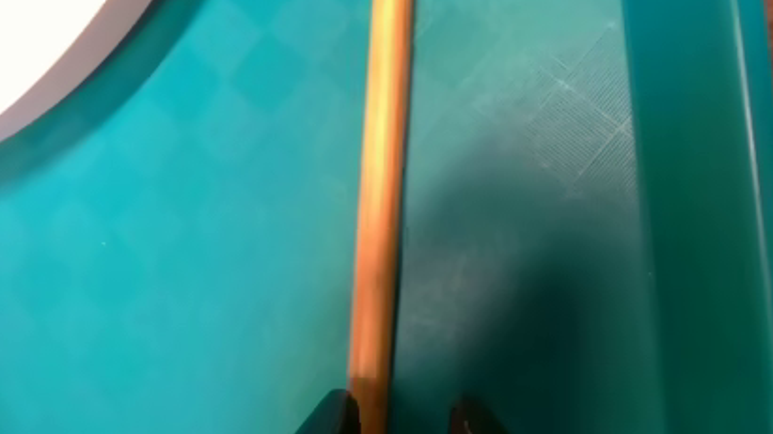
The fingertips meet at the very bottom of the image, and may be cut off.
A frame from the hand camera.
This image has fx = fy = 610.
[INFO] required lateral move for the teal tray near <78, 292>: Left.
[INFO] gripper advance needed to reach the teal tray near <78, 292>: 3.3 cm.
